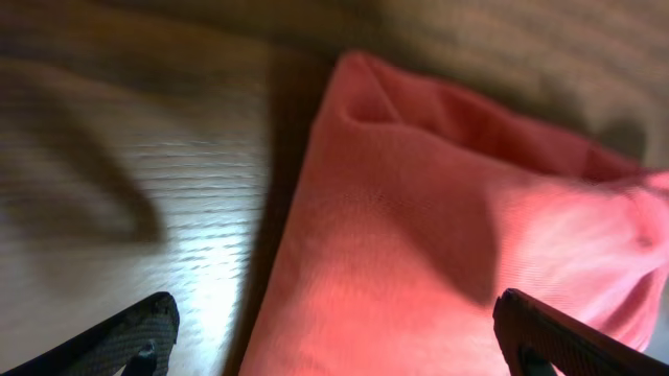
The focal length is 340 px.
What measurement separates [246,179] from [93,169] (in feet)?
0.136

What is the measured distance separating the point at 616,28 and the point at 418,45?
113 millimetres

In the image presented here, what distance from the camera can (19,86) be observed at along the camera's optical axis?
0.079 metres

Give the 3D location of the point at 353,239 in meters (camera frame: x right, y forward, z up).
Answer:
(0.006, 0.111, -0.017)

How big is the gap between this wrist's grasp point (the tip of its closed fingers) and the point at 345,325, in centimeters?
2.7

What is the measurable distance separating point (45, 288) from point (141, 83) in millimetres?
66

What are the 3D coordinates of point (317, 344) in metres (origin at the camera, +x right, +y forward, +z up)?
(-0.007, 0.118, -0.054)

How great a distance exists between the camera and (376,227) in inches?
4.38

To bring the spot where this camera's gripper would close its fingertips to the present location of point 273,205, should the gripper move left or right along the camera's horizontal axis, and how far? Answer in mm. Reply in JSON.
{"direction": "left", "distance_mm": 21}

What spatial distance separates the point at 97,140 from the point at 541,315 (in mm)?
118

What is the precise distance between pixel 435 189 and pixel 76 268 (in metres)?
0.112

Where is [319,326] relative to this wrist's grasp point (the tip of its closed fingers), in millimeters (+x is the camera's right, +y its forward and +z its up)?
(-5, 21, -14)

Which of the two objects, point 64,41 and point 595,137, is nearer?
point 64,41

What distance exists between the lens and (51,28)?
0.078 metres

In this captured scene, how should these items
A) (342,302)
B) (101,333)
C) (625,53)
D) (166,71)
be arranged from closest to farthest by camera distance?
(101,333) → (166,71) → (342,302) → (625,53)

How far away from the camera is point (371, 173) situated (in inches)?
4.23

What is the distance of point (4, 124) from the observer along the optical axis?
8.1 cm

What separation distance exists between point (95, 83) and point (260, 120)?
0.043 m

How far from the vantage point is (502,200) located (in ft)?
0.383

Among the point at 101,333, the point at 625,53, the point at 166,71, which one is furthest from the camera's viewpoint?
the point at 625,53

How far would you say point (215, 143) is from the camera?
102 millimetres

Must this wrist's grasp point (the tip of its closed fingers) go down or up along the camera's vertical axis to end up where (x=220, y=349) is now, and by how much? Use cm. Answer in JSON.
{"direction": "down", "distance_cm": 2.8}

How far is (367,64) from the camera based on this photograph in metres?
0.108

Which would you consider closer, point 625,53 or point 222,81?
point 222,81

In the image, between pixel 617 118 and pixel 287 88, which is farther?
pixel 617 118

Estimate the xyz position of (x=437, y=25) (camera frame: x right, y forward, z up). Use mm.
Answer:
(36, 119, 58)

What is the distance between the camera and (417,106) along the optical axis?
0.392ft
